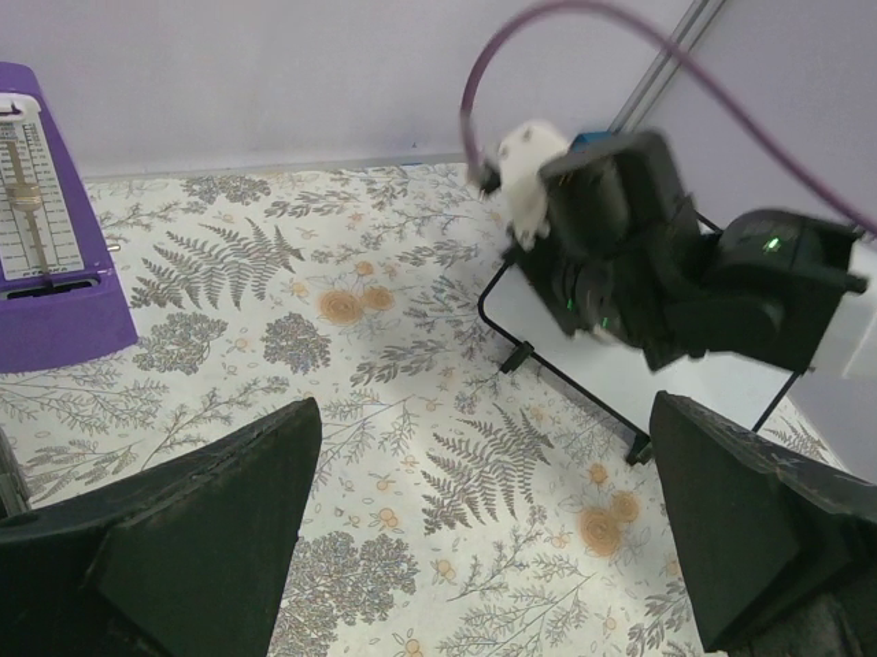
<question>In order to align with the purple metronome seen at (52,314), should the arm translate left or right?
A) left
B) right</question>
<answer>A</answer>
<question>How far back from the lens is the purple metronome?
A) 63.4 cm
B) 38.7 cm</question>
<answer>B</answer>
